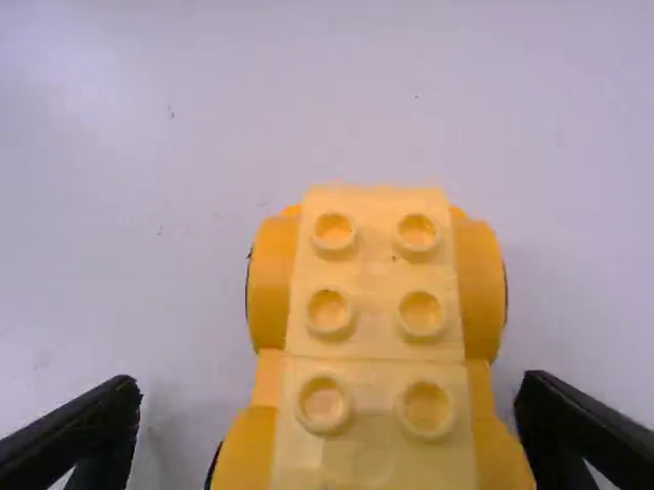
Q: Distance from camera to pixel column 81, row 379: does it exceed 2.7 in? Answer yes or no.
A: Yes
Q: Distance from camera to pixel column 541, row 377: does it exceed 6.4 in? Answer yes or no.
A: No
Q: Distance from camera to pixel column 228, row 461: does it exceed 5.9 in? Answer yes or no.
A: No
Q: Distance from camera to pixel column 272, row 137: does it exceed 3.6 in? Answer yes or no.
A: Yes
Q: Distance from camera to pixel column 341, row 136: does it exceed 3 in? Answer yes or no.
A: Yes
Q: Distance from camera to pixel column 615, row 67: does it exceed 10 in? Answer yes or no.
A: No
